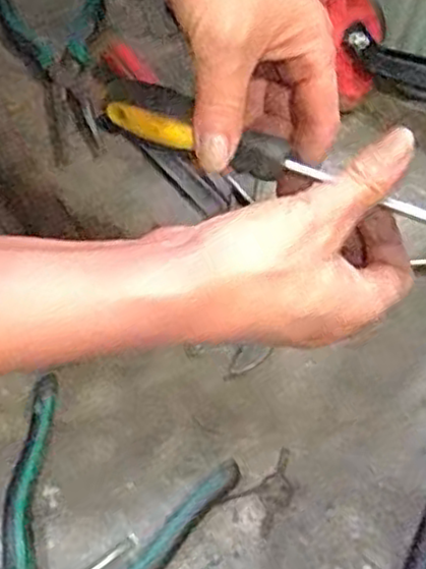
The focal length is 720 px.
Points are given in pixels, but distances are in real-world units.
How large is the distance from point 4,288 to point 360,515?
0.990ft

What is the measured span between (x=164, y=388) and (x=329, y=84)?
25.7cm

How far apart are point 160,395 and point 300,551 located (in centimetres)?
13.3

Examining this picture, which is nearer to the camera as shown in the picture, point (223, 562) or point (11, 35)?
point (223, 562)

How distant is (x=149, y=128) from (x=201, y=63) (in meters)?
0.055

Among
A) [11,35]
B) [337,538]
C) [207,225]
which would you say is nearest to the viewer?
[207,225]

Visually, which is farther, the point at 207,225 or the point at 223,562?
the point at 223,562

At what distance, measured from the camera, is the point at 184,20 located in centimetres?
31.7

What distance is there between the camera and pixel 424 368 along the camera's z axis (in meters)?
0.508

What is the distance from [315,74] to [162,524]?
0.986 ft

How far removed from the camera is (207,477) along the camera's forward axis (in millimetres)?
495

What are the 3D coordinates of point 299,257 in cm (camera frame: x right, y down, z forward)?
(3.6, -1.2, 30.0)

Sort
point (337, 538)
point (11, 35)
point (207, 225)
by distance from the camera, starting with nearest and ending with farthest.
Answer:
point (207, 225) < point (337, 538) < point (11, 35)

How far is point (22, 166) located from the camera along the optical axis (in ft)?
1.863

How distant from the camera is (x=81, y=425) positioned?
51.2cm

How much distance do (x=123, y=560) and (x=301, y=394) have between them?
0.147 meters

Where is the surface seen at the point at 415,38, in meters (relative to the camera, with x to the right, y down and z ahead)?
(0.161, -0.196, 0.539)

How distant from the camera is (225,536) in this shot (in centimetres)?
48.3

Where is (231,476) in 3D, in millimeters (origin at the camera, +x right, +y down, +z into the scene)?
(14, 120, 493)

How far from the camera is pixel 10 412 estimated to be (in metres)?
0.508

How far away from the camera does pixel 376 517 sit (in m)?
0.481

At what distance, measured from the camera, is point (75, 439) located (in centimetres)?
50.9
